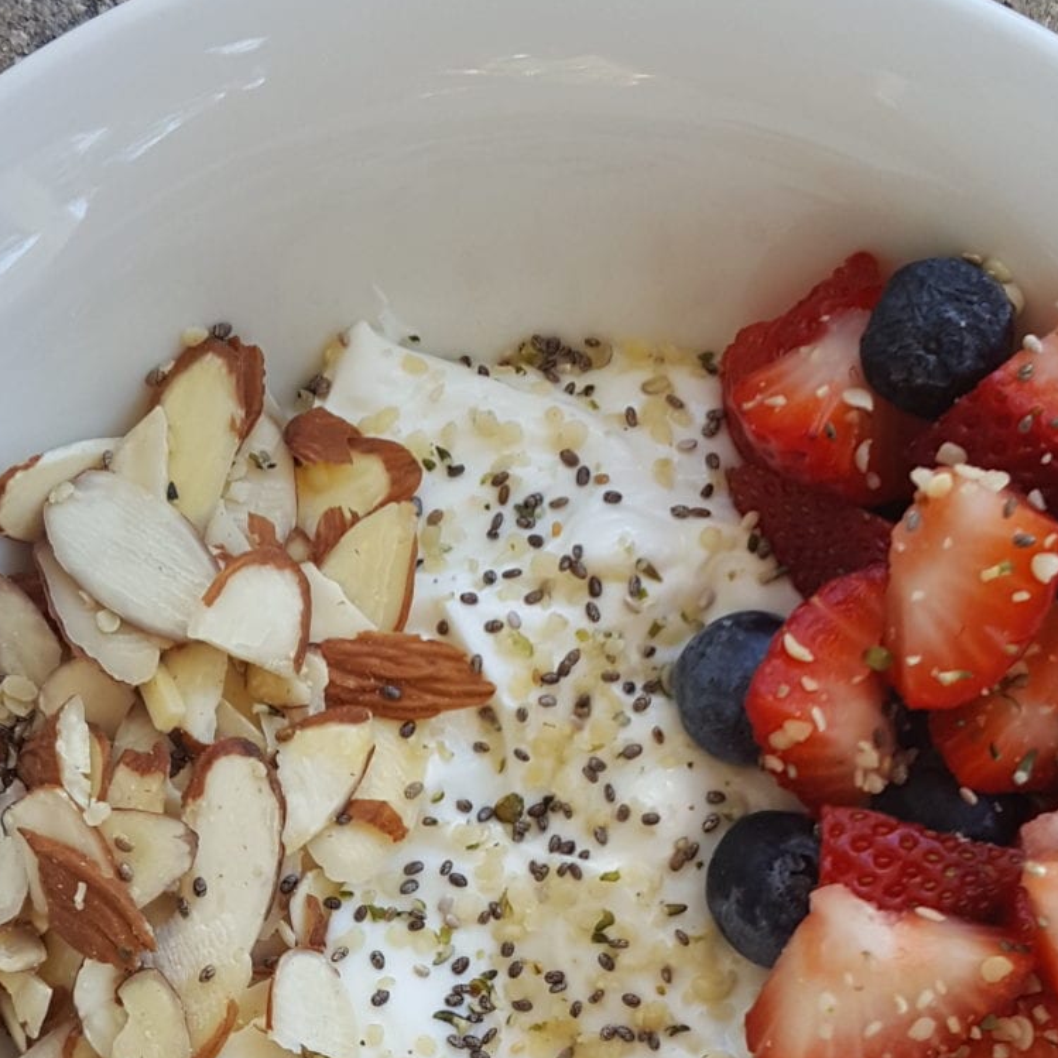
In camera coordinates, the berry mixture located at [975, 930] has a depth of 25.5 cm.
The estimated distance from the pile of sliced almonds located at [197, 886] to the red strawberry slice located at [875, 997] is 6.5 cm.
